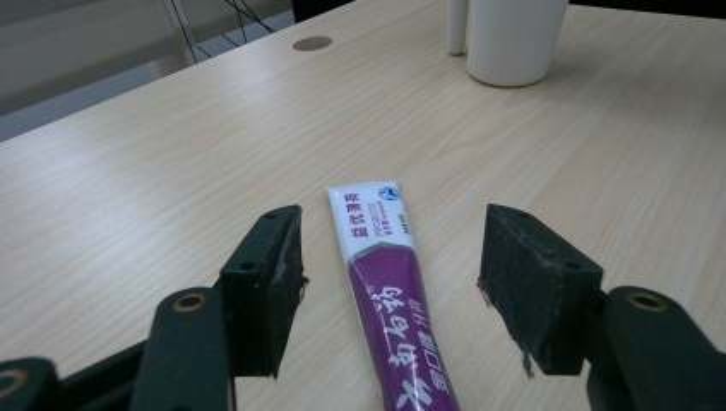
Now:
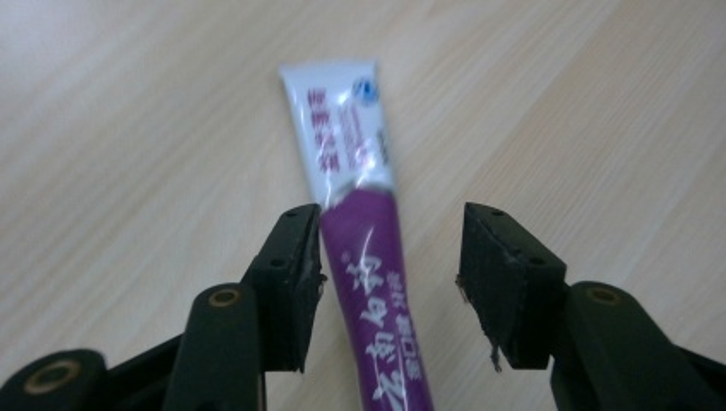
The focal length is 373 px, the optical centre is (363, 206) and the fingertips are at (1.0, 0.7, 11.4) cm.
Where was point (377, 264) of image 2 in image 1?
[398, 292]
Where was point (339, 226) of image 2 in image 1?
[364, 270]
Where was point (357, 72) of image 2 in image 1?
[382, 185]
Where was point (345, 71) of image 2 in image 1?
[373, 185]
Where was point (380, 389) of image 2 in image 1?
[404, 395]
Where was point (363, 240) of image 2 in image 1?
[386, 277]
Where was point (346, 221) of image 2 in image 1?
[371, 266]
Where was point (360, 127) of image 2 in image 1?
[385, 213]
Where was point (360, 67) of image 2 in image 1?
[384, 183]
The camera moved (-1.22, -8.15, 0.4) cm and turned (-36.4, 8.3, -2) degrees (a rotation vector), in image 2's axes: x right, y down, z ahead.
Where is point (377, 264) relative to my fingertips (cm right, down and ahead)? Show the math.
Match in image 1: (398, 292)
Lens distortion: small
Corrected for the turn = (398, 292) rotated by (36.4, -8.3, 2) degrees = (344, 44)
Shift in y = 44 - 264 = -220 px
Pixels from centre = 44 - 206 = -162 px
Depth = (focal length * move down - pixels from centre * move ahead) / shift = (373 * (-8.15) - (-162) * 0.4) / (-220) = (-3039.95 - (-64.8)) / (-220) = -2975.15 / (-220) = 13.5 cm
Right of the camera = (x - centre x) * depth / focal length = (377 - 363) * 13.5 / 373 = 0.5 cm
Down from the camera = (y - centre y) * depth / focal length = (264 - 206) * 13.5 / 373 = 2.1 cm
Offset = (right, down, depth) - fingertips = (0.5, 2.1, 13.5) - (1.0, 0.7, 11.4) = (-0.5, 1.4, 2.1) cm
Is that point where the fingertips would close? no
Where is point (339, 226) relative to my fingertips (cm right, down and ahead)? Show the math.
Match in image 1: (364, 270)
Lens distortion: small
Corrected for the turn = (364, 270) rotated by (36.4, -8.3, 2) degrees = (307, 16)
Shift in y = 16 - 226 = -210 px
Pixels from centre = 16 - 206 = -190 px
Depth = (focal length * move down - pixels from centre * move ahead) / shift = (373 * (-8.15) - (-190) * 0.4) / (-210) = (-3039.95 - (-76)) / (-210) = -2963.95 / (-210) = 14.1 cm
Right of the camera = (x - centre x) * depth / focal length = (339 - 363) * 14.1 / 373 = -0.9 cm
Down from the camera = (y - centre y) * depth / focal length = (226 - 206) * 14.1 / 373 = 0.8 cm
Offset = (right, down, depth) - fingertips = (-0.9, 0.8, 14.1) - (1.0, 0.7, 11.4) = (-1.9, 0.1, 2.7) cm
Is that point where the fingertips would close? no
